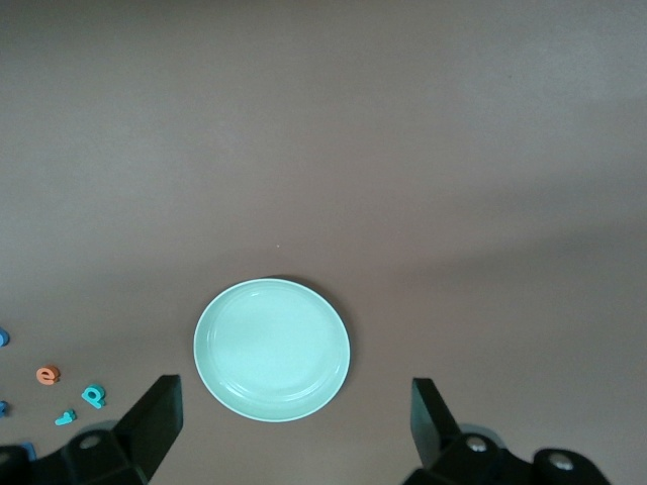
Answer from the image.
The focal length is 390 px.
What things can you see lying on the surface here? a plate and some small colorful letters
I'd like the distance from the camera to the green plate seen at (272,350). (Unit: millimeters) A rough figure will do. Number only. 512
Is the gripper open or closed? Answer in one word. open
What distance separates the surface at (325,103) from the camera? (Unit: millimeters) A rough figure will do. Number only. 448
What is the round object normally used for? serving food
